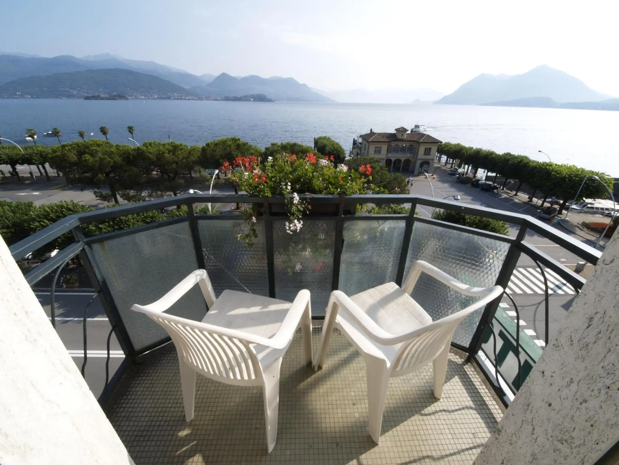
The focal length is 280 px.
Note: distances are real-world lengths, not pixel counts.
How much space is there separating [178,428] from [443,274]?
6.23 ft

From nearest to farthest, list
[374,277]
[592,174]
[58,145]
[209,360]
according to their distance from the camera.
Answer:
[209,360] < [374,277] < [592,174] < [58,145]

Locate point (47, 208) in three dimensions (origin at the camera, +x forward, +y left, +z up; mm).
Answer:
(13297, 12414, 1117)

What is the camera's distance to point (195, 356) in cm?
140

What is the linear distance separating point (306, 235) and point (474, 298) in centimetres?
135

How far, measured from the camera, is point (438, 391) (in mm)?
1906

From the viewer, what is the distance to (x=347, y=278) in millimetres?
2395

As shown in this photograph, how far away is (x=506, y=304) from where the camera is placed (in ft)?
44.9

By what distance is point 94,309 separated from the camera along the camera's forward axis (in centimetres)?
1150

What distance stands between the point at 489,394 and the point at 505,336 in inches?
25.8

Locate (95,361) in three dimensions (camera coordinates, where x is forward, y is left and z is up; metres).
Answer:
(8.09, 6.18, -3.72)

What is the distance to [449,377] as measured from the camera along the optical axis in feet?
6.89

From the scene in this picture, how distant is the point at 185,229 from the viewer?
204 centimetres

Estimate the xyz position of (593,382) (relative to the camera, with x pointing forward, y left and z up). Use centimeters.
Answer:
(69, -70, -37)

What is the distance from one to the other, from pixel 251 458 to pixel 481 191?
3891 cm

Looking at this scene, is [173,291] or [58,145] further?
[58,145]

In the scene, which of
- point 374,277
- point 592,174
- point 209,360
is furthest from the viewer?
point 592,174

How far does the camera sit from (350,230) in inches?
85.3

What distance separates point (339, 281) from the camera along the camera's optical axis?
2385 millimetres

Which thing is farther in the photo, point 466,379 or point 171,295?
point 466,379

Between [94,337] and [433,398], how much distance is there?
11010 mm

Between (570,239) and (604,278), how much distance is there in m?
0.88

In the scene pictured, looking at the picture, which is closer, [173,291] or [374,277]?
[173,291]
